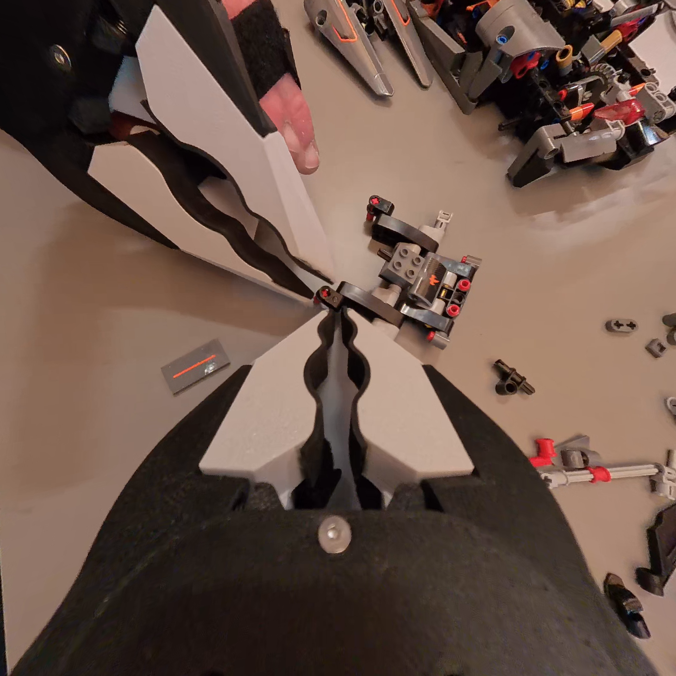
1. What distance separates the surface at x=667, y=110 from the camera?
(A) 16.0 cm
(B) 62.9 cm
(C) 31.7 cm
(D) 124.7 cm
A
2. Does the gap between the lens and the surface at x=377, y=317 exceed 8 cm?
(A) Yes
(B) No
A
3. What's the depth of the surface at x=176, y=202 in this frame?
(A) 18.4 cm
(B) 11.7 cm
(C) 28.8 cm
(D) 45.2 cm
B
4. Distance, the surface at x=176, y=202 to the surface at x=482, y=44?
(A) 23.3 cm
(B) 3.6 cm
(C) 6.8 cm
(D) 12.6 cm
A
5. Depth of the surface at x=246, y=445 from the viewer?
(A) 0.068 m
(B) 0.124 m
A
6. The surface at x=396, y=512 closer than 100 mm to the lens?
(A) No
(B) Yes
B
